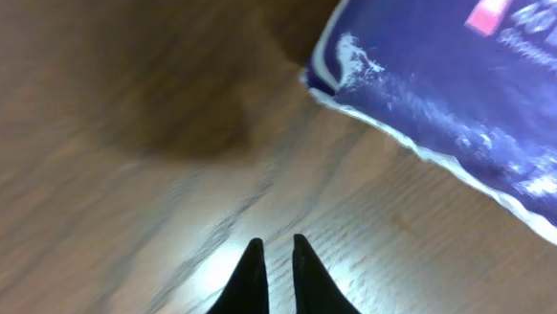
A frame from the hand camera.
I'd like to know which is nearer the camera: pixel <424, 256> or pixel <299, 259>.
pixel <299, 259>
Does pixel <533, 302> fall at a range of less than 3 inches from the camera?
no
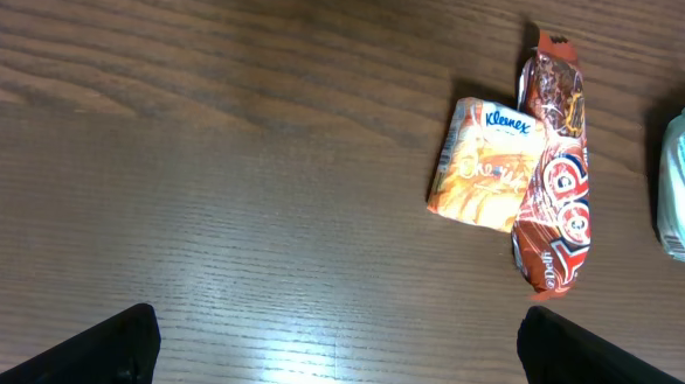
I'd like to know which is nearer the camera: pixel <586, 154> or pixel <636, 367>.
pixel <636, 367>
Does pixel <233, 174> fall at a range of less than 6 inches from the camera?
no
